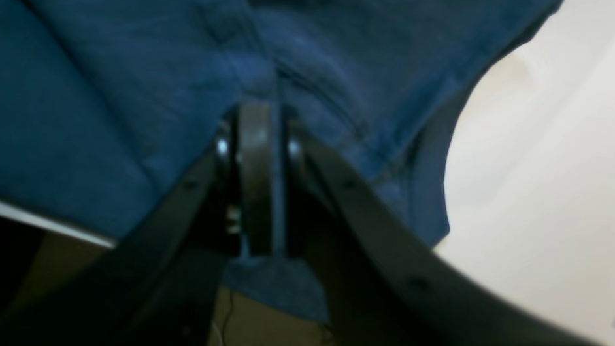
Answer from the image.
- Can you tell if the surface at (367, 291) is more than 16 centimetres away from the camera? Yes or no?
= no
